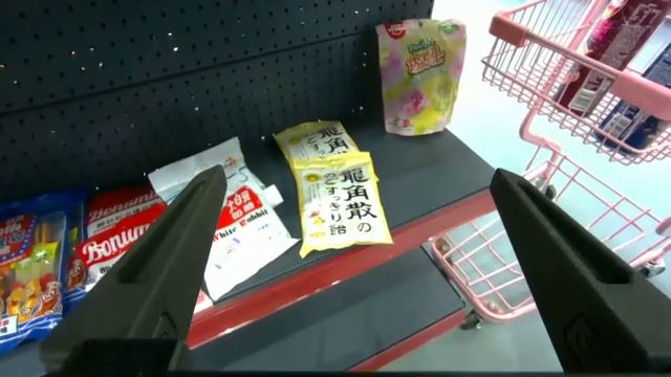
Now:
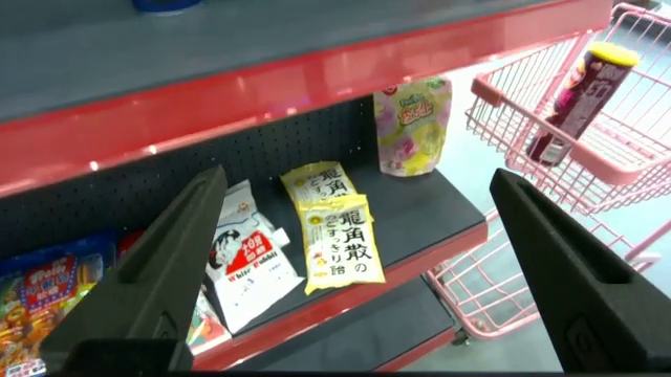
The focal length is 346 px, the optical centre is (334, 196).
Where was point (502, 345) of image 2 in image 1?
[515, 329]
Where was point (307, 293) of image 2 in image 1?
[302, 256]
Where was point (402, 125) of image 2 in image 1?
[410, 74]
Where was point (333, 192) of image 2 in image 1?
[333, 149]
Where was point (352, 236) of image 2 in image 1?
[354, 194]
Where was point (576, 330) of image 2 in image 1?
on the gripper
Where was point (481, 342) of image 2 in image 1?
[494, 326]
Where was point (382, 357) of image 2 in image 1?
[383, 342]
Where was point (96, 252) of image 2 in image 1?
[60, 211]
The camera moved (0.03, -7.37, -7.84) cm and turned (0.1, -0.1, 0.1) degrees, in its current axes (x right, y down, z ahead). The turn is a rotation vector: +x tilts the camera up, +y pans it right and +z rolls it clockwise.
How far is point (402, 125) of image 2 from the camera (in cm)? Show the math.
In image 1: (410, 74)
Lens distortion: small
Without the rotation = (410, 74) rotated by (-0.1, 0.1, -0.1) degrees = (410, 74)
Shift in y = 74 − 125 = -51 px
Pixels from centre = 74 − 196 = -122 px
Depth = (focal length × move down − pixels from centre × move ahead) / shift = (346 × (-7.37) − (-122) × (-7.84)) / (-51) = (-2550.02 − 956.48) / (-51) = -3506.5 / (-51) = 68.8 cm
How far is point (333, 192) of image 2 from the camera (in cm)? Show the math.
In image 1: (333, 149)
Lens distortion: small
Without the rotation = (333, 149) rotated by (-0.1, 0.1, -0.1) degrees = (334, 150)
Shift in y = 150 − 192 = -42 px
Pixels from centre = 150 − 196 = -46 px
Depth = (focal length × move down − pixels from centre × move ahead) / shift = (346 × (-7.37) − (-46) × (-7.84)) / (-42) = (-2550.02 − 360.64) / (-42) = -2910.66 / (-42) = 69.3 cm
